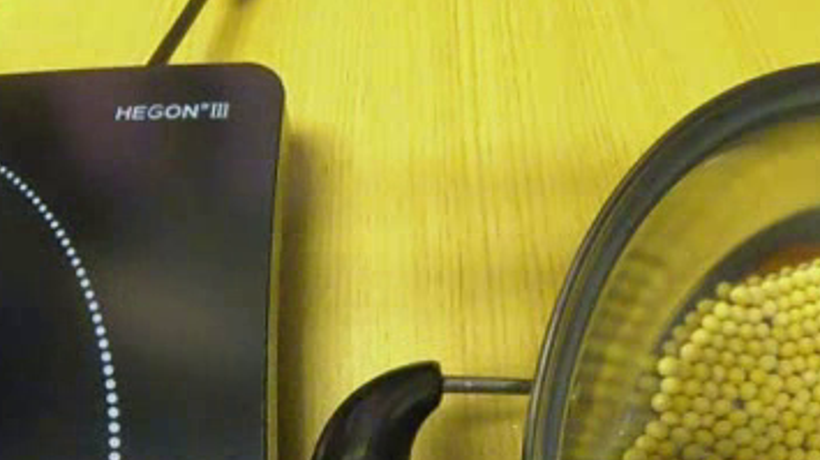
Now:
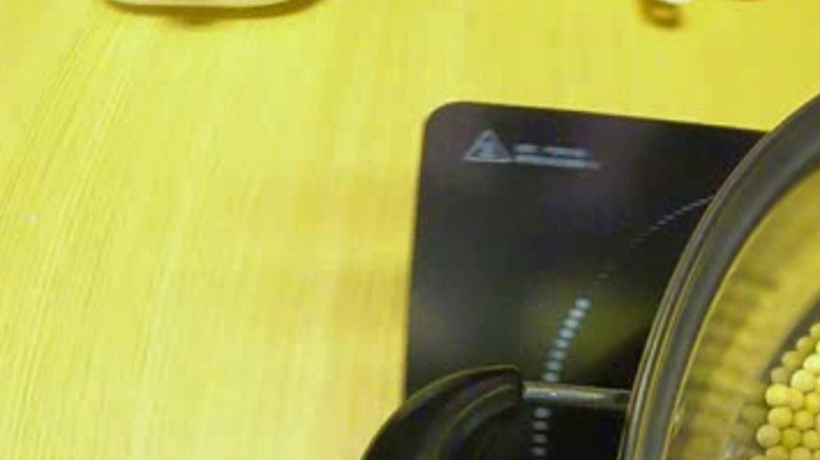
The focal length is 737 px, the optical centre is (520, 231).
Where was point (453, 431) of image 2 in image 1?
on the gripper
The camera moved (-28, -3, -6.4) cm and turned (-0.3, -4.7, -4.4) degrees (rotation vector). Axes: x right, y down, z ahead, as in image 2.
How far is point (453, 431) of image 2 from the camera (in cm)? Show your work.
Same point in image 1: it moves with the camera, so can't triangulate
Estimated depth ≈ 11.9 cm
